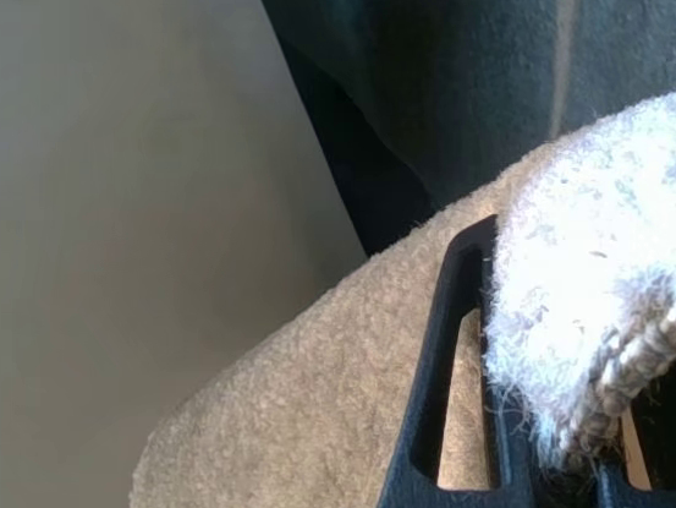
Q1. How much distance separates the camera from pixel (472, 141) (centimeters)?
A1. 45.4 cm.

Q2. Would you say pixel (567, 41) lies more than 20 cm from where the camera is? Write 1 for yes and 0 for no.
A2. 1

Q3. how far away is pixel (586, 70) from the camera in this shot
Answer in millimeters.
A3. 325 mm.

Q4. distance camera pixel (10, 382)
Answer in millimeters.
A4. 266 mm.

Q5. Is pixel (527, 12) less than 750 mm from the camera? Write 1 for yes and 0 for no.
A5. 1

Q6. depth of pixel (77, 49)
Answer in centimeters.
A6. 21.9 cm.

